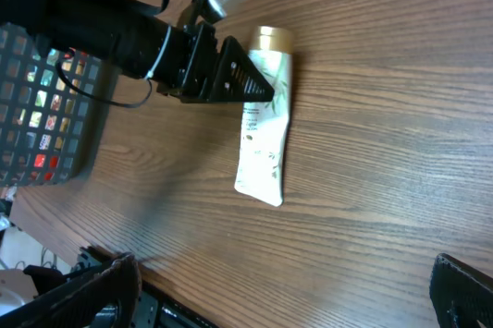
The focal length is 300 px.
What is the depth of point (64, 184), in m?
0.666
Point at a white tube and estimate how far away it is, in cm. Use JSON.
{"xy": [264, 118], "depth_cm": 37.0}
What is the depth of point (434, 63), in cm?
31.5
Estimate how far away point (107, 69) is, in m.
0.591
